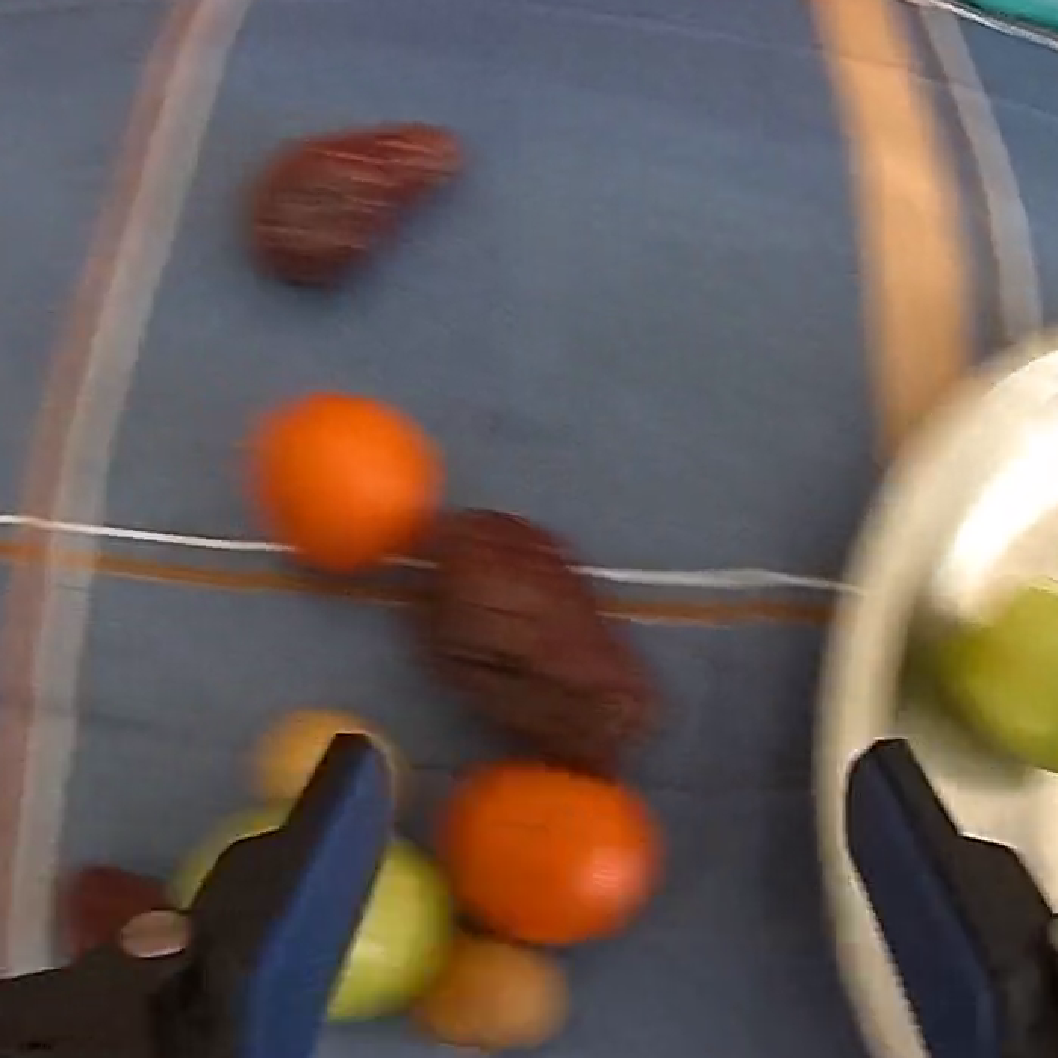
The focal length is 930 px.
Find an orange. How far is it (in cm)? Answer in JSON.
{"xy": [345, 476], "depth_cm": 17.3}
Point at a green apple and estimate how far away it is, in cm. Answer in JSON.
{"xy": [1051, 681], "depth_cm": 18.3}
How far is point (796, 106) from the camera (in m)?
0.255
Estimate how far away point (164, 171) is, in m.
0.222
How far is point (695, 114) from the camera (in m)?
0.248
